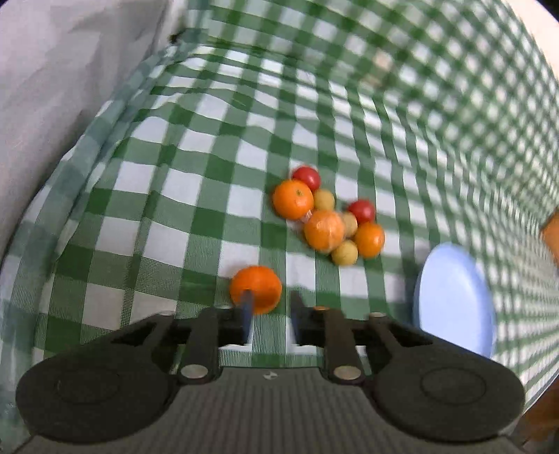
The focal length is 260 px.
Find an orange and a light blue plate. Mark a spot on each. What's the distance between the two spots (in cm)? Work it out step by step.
Orange: at (259, 279), depth ≈ 17.7 cm
Light blue plate: at (453, 305), depth ≈ 28.4 cm
Offset across the image ≈ 26.5 cm
Depth offset = 28.4 - 17.7 = 10.7 cm
Total distance = √(offset across the image² + depth offset²) = √(26.5² + 10.7²) = 28.6 cm
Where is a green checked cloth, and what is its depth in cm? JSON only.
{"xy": [422, 109], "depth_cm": 44.6}
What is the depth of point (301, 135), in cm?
31.3
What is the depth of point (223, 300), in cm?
19.6
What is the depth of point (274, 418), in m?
0.045
